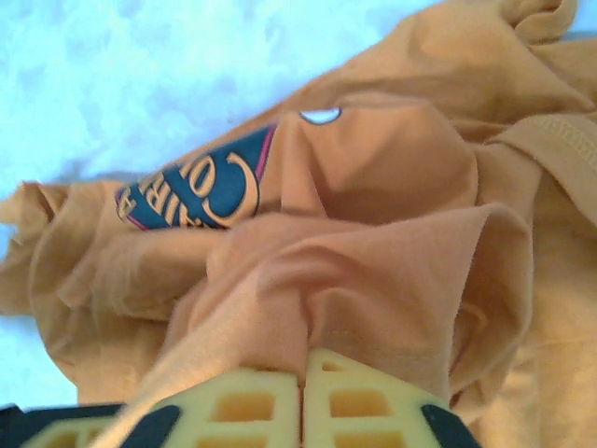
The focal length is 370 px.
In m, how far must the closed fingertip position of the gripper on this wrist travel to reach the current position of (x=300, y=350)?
0.01

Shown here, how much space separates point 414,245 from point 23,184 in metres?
0.33

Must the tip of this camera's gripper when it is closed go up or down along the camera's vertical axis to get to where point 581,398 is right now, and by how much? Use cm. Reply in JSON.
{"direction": "down", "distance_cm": 3.4}

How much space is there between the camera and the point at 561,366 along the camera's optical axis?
15.0cm

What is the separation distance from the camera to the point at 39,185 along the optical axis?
30.2 centimetres

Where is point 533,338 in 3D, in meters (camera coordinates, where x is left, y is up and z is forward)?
(-0.099, -0.047, 0.154)

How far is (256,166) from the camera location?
0.18 meters

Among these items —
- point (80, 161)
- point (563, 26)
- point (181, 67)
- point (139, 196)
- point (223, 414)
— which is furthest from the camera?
point (80, 161)

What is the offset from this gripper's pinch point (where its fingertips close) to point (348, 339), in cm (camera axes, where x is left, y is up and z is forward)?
(-1.2, 0.7, 0.1)

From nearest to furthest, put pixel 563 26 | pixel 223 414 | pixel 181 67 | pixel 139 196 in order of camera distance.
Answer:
pixel 223 414 → pixel 563 26 → pixel 139 196 → pixel 181 67

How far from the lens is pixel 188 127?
286 millimetres

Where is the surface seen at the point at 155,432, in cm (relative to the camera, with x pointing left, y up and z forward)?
(2.2, -3.2, 5.6)

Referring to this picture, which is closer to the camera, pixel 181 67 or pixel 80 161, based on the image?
pixel 181 67

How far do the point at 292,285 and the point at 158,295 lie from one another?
0.527ft

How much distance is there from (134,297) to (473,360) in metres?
0.19

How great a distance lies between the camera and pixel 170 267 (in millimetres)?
213

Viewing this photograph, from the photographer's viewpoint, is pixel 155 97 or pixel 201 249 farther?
pixel 155 97

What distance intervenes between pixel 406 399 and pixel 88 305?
246 millimetres

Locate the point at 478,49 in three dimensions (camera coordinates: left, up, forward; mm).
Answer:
(-89, 89, 180)

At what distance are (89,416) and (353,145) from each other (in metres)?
0.15

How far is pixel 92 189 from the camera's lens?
29.3 cm

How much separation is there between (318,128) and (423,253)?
82 millimetres

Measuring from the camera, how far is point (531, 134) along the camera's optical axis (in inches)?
5.85

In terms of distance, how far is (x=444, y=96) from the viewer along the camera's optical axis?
187 millimetres

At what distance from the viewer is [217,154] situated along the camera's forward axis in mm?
193

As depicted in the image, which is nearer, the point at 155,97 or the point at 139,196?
the point at 139,196

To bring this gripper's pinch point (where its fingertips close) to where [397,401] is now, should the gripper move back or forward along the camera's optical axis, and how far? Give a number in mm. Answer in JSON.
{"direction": "back", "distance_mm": 28}
